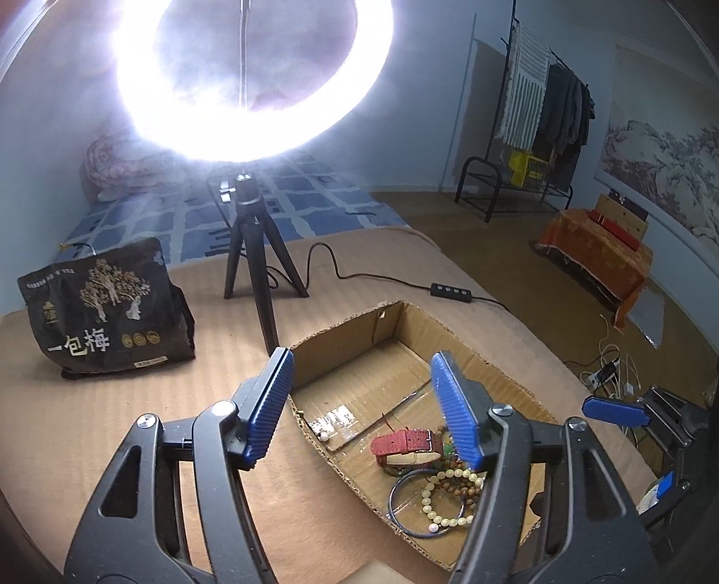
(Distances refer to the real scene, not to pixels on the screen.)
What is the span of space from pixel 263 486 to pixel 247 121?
0.33m

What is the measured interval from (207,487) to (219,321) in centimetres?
33.6

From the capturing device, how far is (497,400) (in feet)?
0.82

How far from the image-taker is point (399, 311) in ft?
1.06

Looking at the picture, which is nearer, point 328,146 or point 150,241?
point 150,241

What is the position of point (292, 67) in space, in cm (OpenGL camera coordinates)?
(-5.9, 19.0, -18.3)

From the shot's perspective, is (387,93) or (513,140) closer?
(387,93)

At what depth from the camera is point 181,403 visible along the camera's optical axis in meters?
0.23

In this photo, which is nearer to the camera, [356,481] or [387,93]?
[356,481]

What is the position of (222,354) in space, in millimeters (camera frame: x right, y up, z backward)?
(-166, -85, -299)

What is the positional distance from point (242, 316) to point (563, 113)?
93.32 inches

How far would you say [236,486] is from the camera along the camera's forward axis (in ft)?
0.15

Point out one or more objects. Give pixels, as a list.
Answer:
- black printed bag (105,309)

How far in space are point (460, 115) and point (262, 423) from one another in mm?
2264

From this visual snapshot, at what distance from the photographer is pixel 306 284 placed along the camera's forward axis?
42.3 cm

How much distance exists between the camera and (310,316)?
0.38m

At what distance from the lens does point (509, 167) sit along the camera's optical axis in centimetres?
172.5

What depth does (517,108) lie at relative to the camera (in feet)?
4.54
